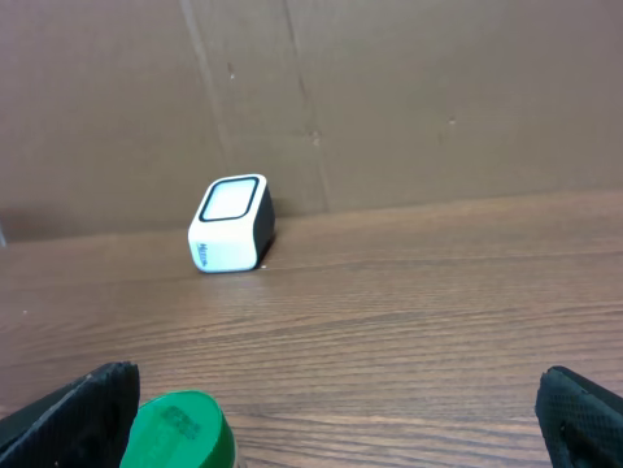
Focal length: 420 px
the surface at (x=235, y=124) / the surface at (x=81, y=118) distance: 27.1 cm
distance from camera to the surface at (x=81, y=118): 70.5 cm
depth at the surface at (x=57, y=168): 76.4 cm
